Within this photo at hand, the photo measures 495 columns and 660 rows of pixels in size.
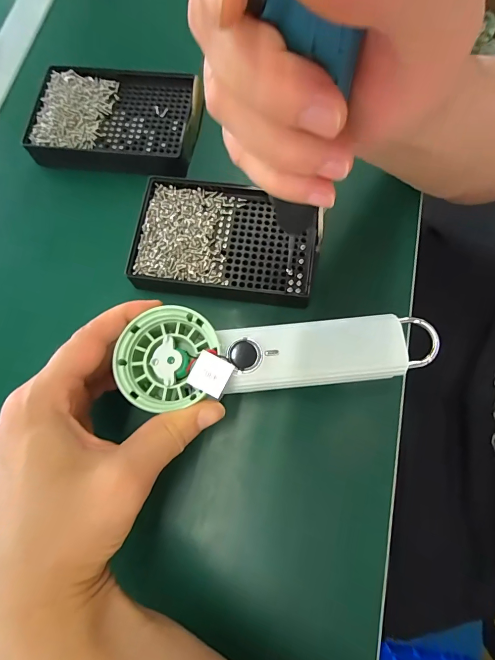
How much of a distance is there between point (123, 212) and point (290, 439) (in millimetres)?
290

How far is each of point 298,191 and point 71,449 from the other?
15.3 cm

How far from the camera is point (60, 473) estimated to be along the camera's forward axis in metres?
0.15

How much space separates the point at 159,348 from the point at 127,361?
2.0 cm

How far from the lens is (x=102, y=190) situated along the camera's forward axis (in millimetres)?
360

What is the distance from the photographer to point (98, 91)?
0.31 m

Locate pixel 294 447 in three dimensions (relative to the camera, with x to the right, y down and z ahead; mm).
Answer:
(34, 84, 253)

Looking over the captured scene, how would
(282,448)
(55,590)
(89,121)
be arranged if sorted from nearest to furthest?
1. (55,590)
2. (282,448)
3. (89,121)

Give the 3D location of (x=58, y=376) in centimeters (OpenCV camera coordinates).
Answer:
(-9.4, 2.3, 17.5)

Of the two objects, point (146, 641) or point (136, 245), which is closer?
point (146, 641)

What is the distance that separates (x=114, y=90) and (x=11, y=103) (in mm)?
116

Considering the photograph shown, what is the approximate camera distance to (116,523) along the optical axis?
0.15 m

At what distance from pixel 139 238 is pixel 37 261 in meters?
0.15

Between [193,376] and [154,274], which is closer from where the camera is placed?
[193,376]

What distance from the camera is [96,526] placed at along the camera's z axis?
0.495ft

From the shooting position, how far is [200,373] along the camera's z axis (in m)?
0.19

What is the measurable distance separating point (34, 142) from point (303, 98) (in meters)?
0.28

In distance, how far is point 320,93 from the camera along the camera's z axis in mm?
110

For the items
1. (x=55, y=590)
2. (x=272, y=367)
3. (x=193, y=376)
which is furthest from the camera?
(x=272, y=367)

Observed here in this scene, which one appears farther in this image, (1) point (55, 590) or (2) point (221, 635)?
(2) point (221, 635)

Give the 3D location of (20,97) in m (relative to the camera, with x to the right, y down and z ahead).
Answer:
(-0.226, -0.232, 0.351)

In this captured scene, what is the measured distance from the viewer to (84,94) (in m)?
0.31

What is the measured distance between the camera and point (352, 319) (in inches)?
9.09
